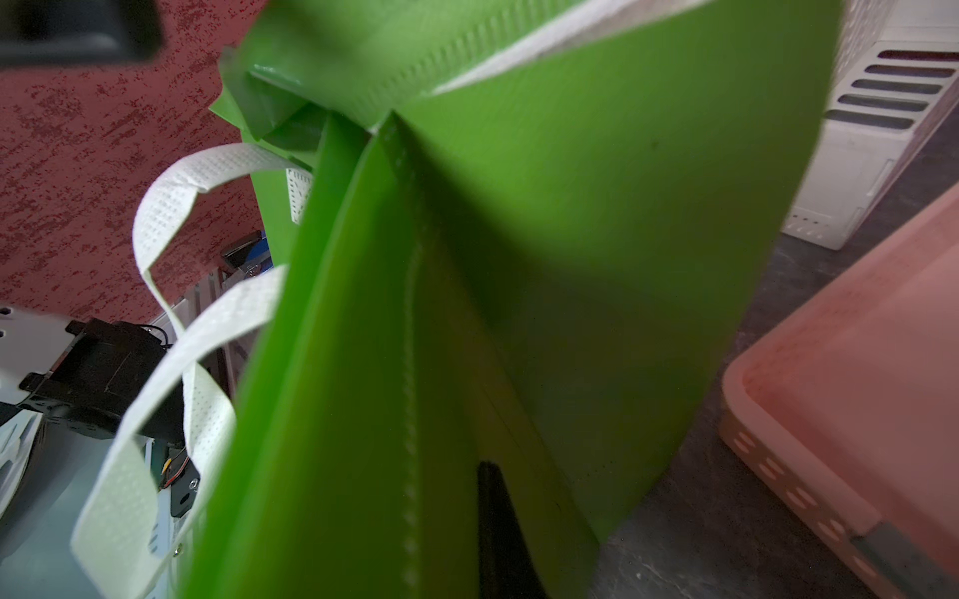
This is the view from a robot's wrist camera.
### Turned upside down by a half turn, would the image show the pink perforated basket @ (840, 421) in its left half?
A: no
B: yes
B

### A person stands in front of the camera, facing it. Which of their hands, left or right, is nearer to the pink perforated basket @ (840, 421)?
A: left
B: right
A

